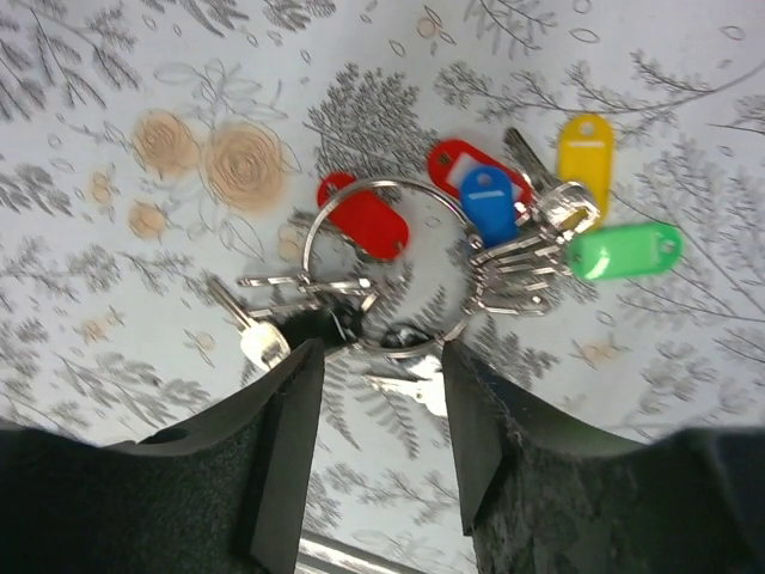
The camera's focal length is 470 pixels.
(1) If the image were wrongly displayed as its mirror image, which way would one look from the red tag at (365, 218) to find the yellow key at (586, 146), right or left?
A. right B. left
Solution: B.
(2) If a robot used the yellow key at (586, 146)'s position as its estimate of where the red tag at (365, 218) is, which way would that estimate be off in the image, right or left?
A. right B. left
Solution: A.
